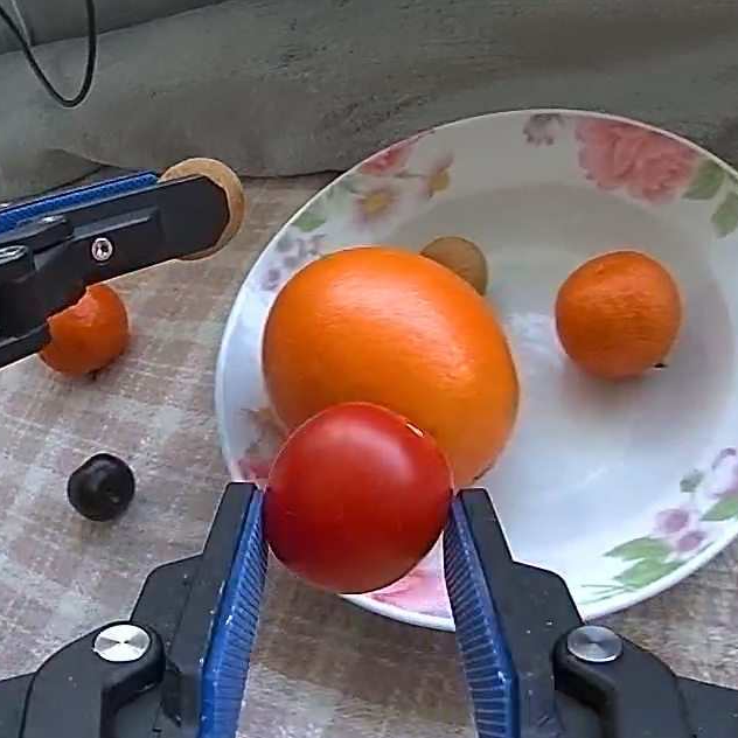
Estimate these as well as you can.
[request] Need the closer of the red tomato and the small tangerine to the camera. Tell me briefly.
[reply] Looks like the red tomato.
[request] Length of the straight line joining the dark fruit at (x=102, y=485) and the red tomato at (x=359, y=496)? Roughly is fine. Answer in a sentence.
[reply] It comes to 0.15 metres.
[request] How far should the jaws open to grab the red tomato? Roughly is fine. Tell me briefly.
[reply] 0.03 metres, roughly.
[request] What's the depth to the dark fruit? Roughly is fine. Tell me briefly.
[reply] About 0.23 metres from the camera.
